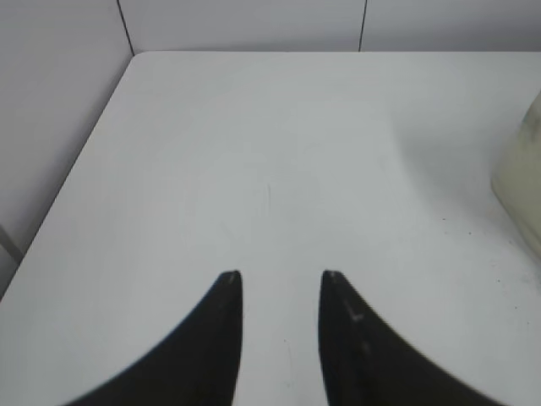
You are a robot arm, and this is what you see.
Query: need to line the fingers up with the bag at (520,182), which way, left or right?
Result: Looks like right.
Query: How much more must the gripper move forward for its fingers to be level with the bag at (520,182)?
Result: About 289 millimeters, forward only.
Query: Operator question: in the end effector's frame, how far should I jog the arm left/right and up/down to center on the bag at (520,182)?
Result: Go 242 millimeters to the right and 69 millimeters down.
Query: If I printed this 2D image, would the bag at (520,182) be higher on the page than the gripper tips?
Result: Yes.
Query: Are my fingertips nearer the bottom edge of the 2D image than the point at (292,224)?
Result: Yes.
